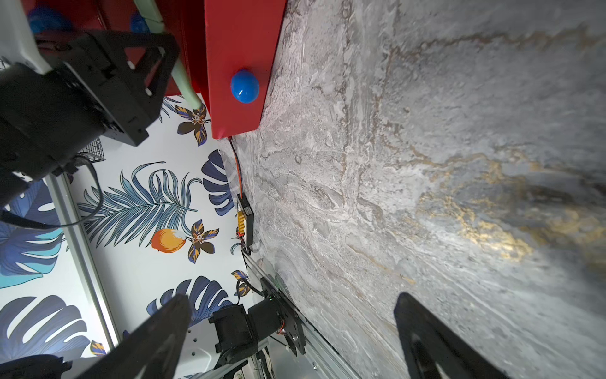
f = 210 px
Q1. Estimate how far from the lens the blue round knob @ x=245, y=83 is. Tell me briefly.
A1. The camera sees the blue round knob @ x=245, y=83 at a depth of 20.0 cm.

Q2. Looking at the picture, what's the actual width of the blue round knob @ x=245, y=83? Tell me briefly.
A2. A grasp on the blue round knob @ x=245, y=83 requires a jaw opening of about 2.7 cm.

